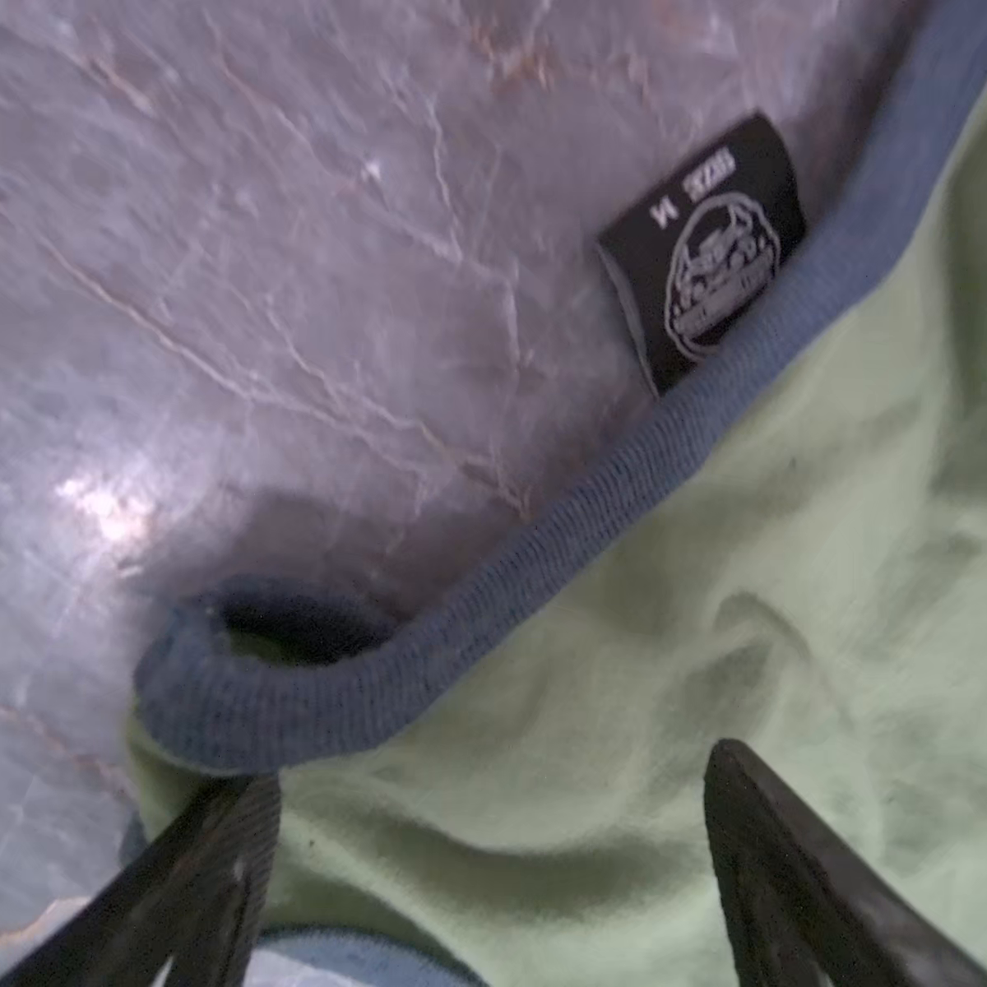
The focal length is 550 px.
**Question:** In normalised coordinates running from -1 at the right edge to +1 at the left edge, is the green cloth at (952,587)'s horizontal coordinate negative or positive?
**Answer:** negative

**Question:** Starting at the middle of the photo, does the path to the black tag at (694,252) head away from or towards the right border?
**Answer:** towards

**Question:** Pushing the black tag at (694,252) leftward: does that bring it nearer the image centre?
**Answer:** yes

